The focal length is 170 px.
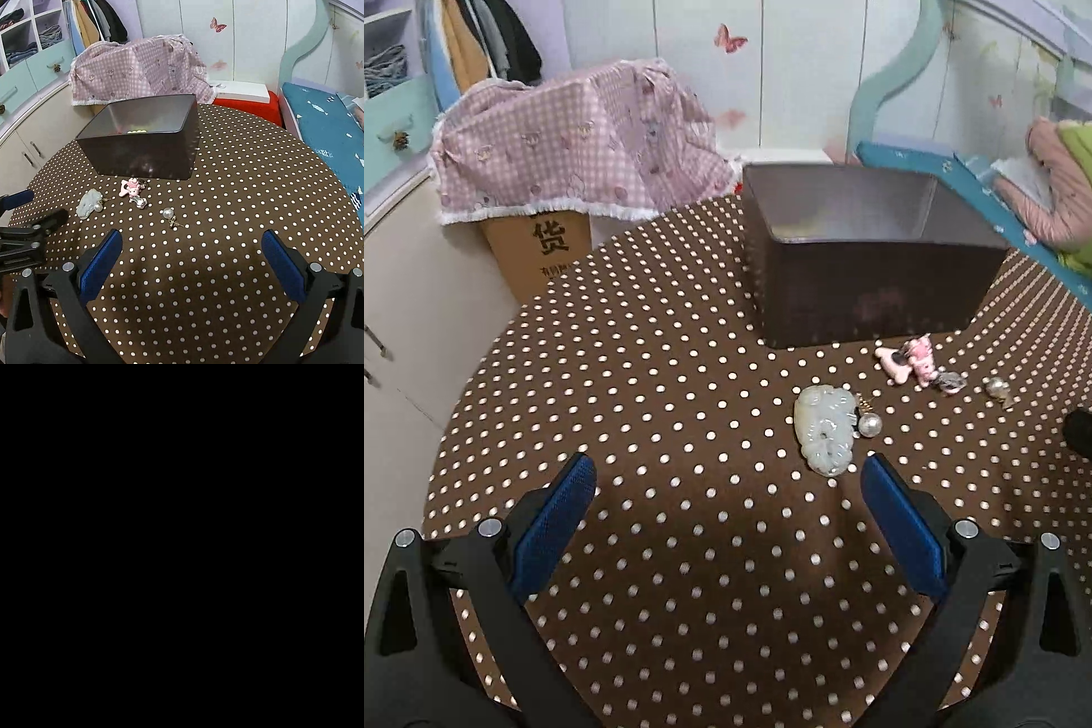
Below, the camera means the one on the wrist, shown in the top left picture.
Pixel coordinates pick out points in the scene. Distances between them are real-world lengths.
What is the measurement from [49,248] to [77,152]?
0.191m

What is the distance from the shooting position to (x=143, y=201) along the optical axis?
18.3cm

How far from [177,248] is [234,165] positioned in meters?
0.121

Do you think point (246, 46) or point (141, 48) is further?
point (246, 46)

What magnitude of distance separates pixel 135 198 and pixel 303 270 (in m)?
0.167

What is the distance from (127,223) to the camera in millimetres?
179

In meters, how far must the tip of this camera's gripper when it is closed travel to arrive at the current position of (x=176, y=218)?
0.048

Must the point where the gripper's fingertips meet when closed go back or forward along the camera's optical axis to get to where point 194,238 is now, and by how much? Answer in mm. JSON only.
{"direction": "forward", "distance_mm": 29}

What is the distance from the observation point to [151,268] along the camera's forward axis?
144 mm

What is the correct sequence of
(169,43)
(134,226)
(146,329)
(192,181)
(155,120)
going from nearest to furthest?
(146,329) < (134,226) < (192,181) < (155,120) < (169,43)

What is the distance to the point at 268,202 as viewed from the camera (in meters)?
0.167

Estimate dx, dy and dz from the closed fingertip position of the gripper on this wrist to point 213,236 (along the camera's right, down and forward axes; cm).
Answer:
(2.1, 1.4, 2.7)

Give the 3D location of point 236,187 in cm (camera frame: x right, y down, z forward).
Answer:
(6.0, 0.6, 18.7)

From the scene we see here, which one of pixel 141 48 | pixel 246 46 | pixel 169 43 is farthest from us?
pixel 246 46

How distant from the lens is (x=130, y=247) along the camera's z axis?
161 millimetres

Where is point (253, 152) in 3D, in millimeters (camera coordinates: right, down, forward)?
(96, -40, 217)

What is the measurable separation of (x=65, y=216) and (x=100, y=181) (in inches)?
3.31

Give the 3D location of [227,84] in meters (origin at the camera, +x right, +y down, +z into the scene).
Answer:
(0.340, -0.759, 1.153)

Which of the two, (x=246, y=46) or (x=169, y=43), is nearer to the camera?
(x=169, y=43)

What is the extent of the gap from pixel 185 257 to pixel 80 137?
19.1 cm

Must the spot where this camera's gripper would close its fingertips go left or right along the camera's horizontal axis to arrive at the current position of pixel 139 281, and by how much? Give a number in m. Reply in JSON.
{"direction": "left", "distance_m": 0.049}

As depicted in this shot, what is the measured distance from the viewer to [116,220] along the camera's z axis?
183 millimetres

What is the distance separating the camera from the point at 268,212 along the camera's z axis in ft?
0.527

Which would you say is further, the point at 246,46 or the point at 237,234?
the point at 246,46

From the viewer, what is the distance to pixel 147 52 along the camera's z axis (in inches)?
27.11

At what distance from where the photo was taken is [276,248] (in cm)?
8.3

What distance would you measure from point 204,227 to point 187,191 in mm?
49
